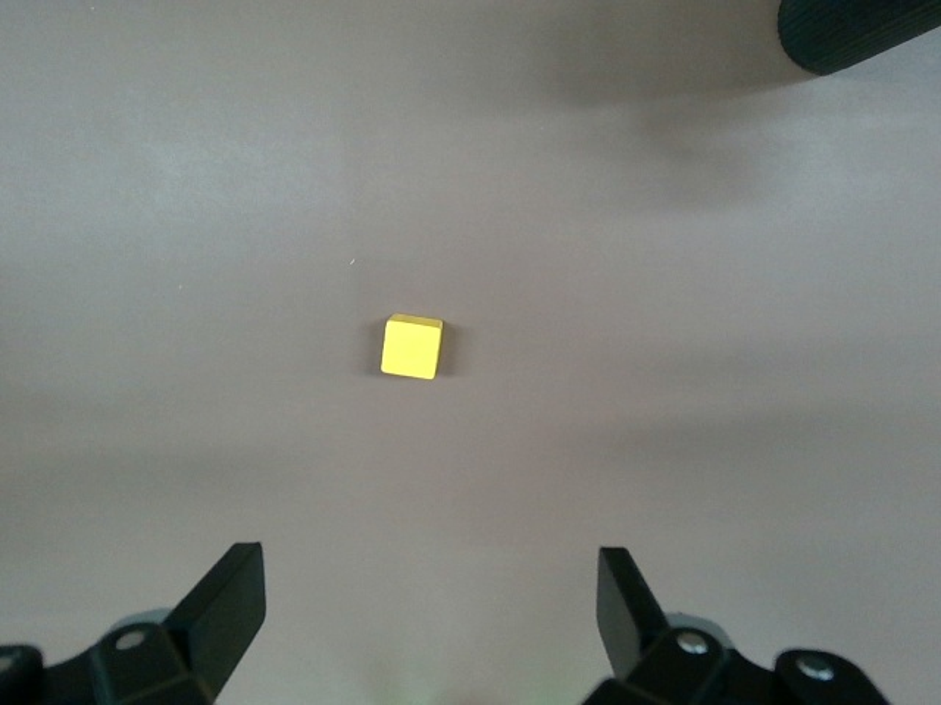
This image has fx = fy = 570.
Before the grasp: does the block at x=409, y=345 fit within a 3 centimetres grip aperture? nope
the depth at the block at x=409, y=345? The block at x=409, y=345 has a depth from the camera of 52.4 centimetres.
